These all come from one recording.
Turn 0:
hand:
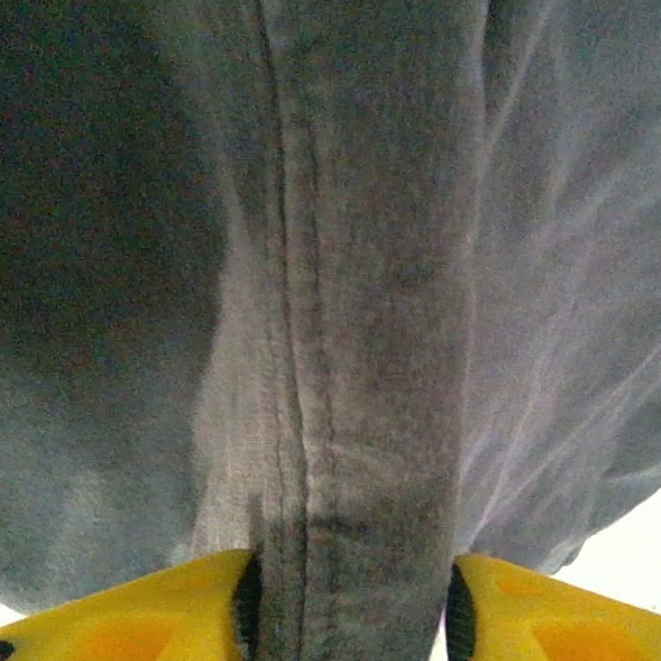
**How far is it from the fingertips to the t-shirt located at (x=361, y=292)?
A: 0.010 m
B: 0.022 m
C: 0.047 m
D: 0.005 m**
C

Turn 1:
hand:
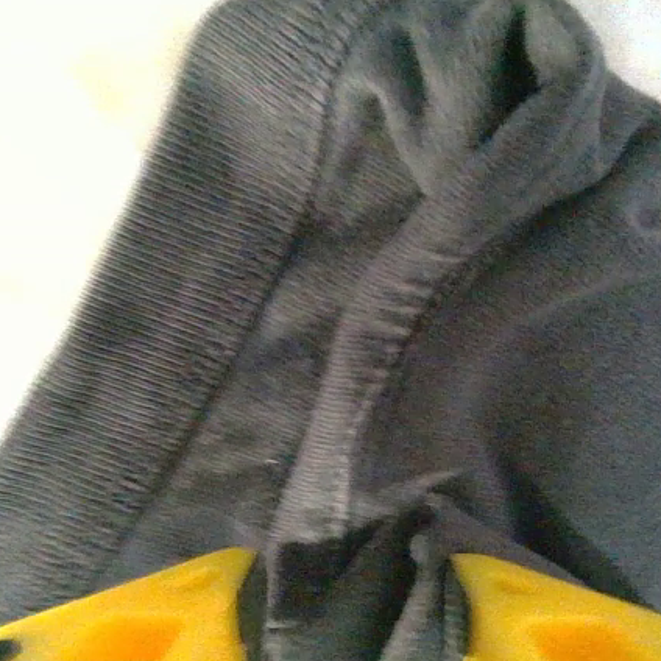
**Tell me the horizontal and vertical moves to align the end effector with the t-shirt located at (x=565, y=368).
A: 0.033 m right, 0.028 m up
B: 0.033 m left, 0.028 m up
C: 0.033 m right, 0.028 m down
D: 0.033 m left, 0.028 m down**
A

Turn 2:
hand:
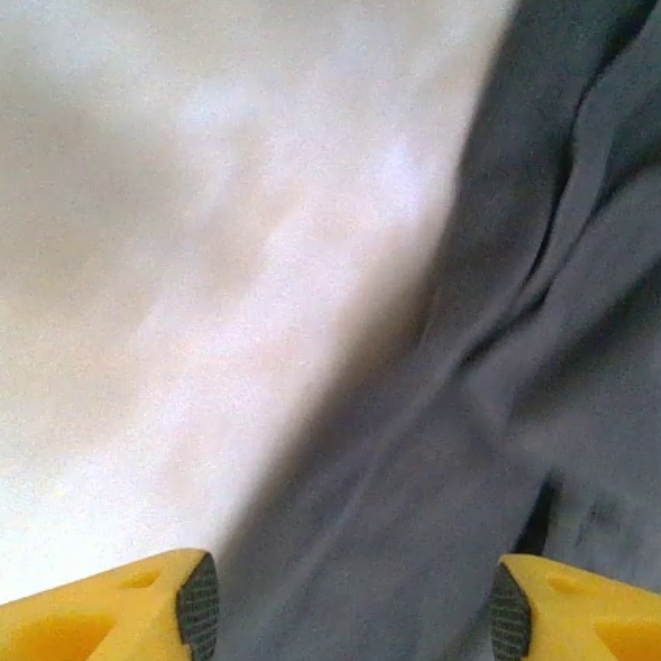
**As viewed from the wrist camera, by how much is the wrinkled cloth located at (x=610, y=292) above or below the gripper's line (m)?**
0.007 m up

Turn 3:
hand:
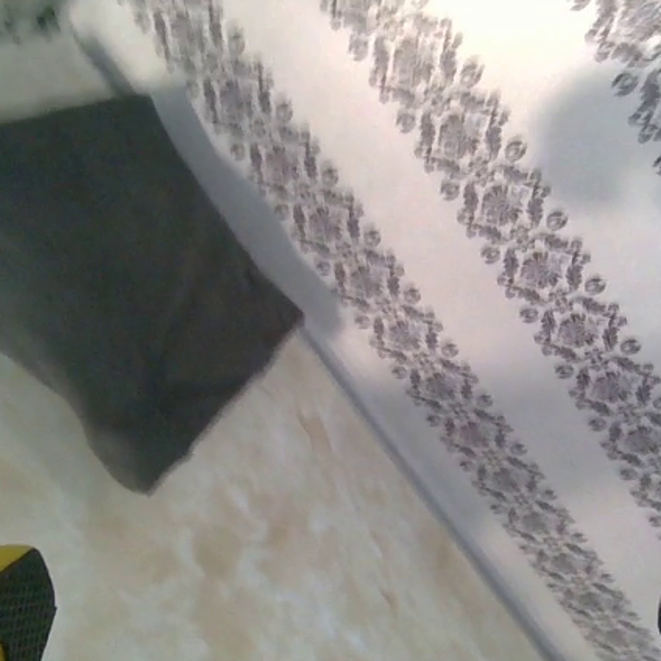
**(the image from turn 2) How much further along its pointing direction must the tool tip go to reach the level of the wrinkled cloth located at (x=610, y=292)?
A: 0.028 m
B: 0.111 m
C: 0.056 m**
B

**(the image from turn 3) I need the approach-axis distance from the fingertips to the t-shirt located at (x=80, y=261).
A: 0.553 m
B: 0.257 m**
B

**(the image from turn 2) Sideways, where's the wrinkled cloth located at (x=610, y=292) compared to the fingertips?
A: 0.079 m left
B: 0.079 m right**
B

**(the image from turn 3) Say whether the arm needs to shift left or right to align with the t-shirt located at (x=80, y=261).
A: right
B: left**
B

